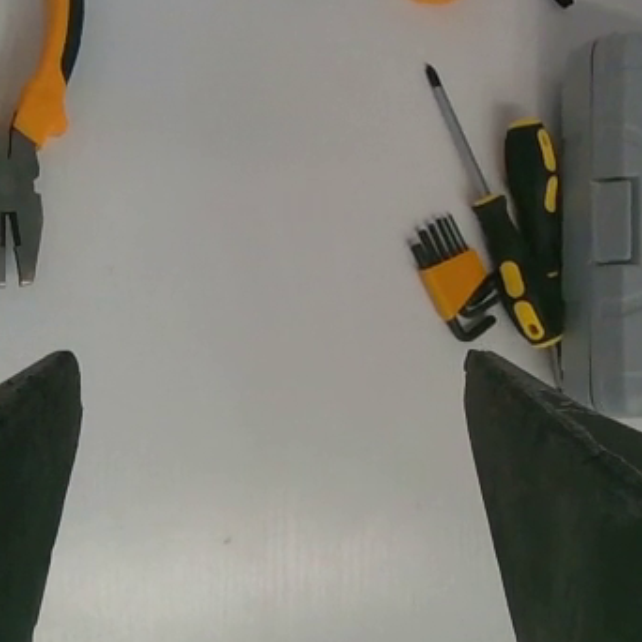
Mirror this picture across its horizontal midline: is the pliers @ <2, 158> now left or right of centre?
left

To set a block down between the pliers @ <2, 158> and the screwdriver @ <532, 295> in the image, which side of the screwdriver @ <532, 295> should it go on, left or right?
left

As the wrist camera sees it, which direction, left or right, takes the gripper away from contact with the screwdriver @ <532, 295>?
left

